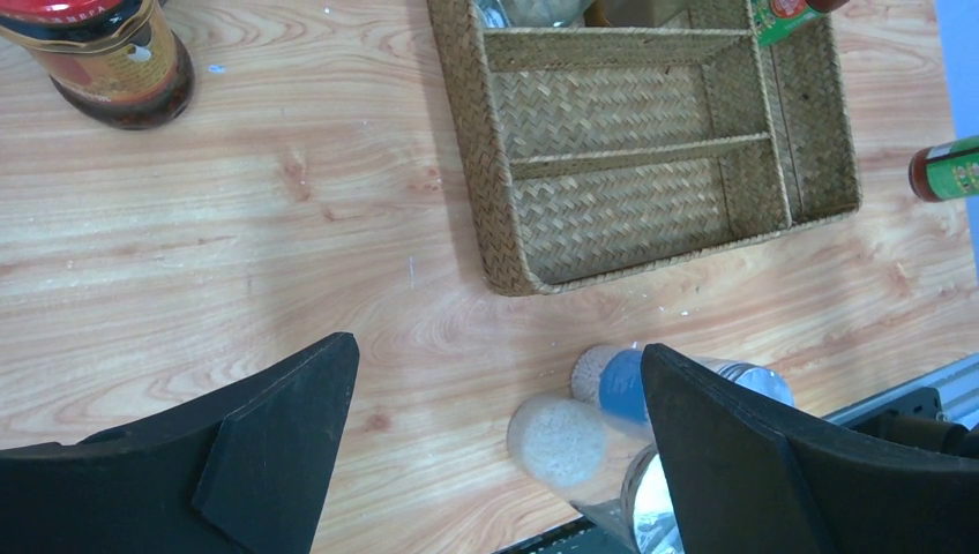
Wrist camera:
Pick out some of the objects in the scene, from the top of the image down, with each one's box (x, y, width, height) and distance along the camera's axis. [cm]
woven basket: [429, 0, 432, 295]; 33.6 cm
glass sauce jar: [0, 0, 194, 129]; 21.6 cm
clear plastic canister: [507, 394, 149, 151]; 28.1 cm

